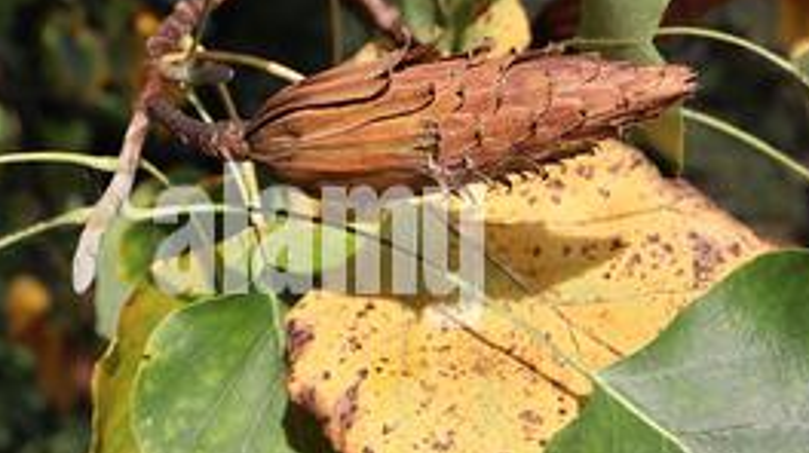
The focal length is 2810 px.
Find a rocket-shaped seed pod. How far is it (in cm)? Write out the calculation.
Position in the image: (436, 117)
Edge pixels: (167, 123), (687, 93)
Span in pixels = √((687 − 167)² + (123 − 93)²) = 521 px
Physical span ≈ 7.4 cm
Depth = focal length × physical span / span in pixels = 2810 × 7.4 / 521 = 39.9 cm
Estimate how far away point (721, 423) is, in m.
0.410
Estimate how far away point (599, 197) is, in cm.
46.0
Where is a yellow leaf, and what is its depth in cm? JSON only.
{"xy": [516, 350], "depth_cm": 43.4}
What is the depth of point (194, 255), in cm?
46.9
